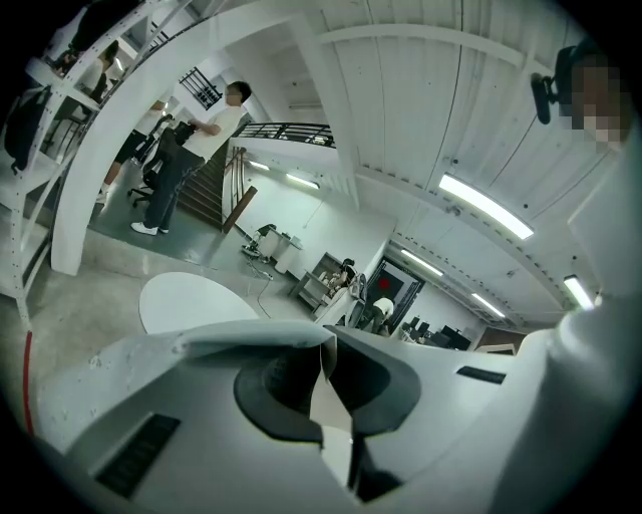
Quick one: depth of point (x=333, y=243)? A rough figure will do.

354 centimeters.

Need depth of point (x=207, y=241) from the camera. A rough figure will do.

205 centimeters.

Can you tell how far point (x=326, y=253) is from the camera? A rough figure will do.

346 centimeters.

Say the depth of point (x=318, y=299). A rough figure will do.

317 centimeters.

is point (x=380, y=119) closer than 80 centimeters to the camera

Nope.

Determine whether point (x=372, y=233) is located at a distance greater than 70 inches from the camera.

Yep.

